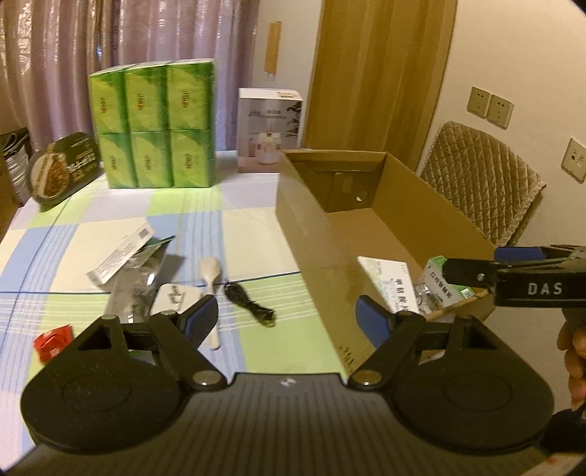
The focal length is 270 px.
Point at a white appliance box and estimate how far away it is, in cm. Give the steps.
Position in the image: (269, 130)
Opposite edges: (237, 129), (299, 131)
Apparent span = sqrt((299 - 237)**2 + (131 - 129)**2) = 62 px
Actual span ~ 13.6 cm
Distance from the camera = focal length * actual span / apparent span = 270 * 13.6 / 62 = 59.2 cm
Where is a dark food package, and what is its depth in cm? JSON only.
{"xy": [62, 168], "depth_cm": 43.7}
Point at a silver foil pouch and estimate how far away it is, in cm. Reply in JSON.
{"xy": [135, 278], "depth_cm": 27.6}
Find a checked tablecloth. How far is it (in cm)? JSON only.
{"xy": [256, 227], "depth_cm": 47.1}
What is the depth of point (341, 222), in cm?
51.0
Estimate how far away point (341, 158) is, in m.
0.458
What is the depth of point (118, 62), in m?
0.974
